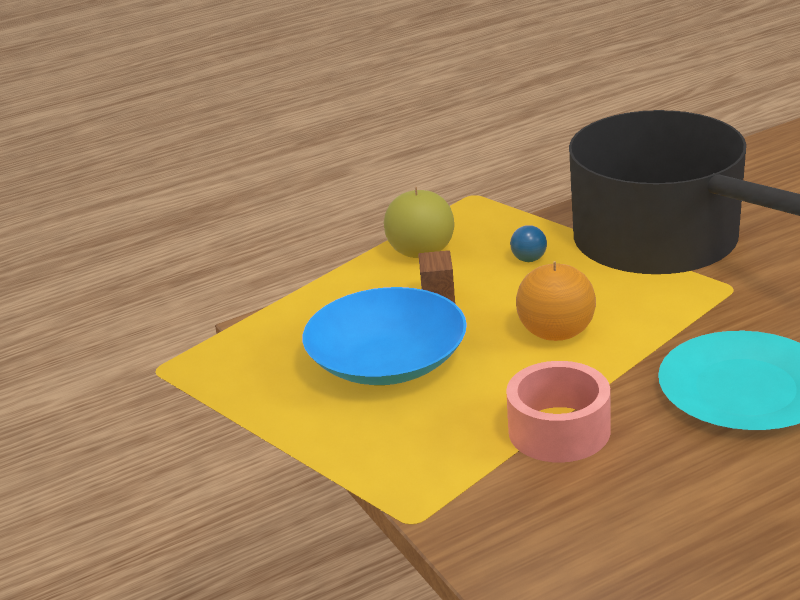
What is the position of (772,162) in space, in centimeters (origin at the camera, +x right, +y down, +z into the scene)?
(48.2, -17.8, 171.0)

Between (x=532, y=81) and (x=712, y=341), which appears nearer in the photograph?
(x=712, y=341)

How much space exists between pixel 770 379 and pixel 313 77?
2.659 metres

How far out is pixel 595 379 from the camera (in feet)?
4.092

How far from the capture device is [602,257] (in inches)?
59.74

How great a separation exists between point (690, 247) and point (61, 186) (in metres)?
2.177

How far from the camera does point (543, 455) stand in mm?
1222

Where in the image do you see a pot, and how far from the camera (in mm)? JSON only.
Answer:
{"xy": [662, 211], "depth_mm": 1450}

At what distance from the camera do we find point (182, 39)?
4.160m

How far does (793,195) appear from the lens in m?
1.339

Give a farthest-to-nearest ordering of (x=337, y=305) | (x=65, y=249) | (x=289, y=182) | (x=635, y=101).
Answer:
(x=635, y=101) → (x=289, y=182) → (x=65, y=249) → (x=337, y=305)

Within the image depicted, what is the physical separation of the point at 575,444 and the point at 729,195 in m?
0.372

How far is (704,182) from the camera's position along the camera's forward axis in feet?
4.718

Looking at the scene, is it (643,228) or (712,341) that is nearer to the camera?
(712,341)

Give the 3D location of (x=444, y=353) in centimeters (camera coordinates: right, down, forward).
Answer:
(4.6, 5.5, 136.7)

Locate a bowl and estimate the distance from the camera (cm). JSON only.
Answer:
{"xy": [384, 335], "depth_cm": 142.6}

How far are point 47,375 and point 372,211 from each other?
2.809 ft

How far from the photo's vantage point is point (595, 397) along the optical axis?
1.257 m

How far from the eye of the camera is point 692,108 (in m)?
3.376
